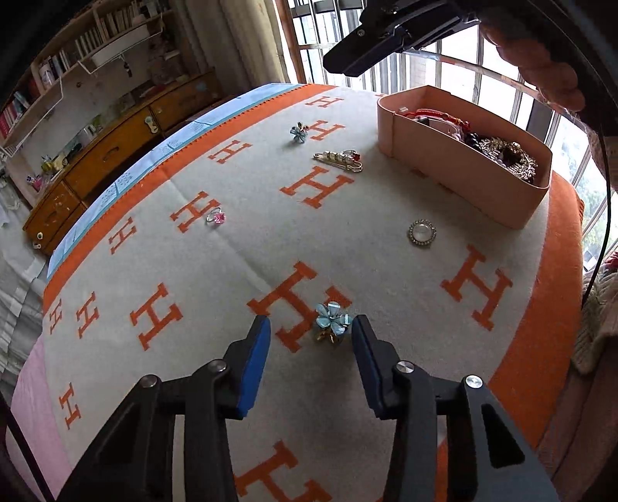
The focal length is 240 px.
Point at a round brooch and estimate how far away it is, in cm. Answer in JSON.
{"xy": [421, 232], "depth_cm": 15.3}
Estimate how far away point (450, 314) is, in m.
0.120
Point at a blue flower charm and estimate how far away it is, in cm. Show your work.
Position in the image: (331, 319)
Edges: (331, 301), (336, 341)
Apparent span = √((336 − 331)² + (341 − 301)²) = 40 px
True span ≈ 2.3 cm
Depth = focal length × true span ÷ apparent span = 240 × 2.3 ÷ 40 = 13.8 cm
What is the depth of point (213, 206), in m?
0.209
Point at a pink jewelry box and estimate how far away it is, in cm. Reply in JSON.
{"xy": [507, 199], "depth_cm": 12.6}
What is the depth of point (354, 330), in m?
0.110
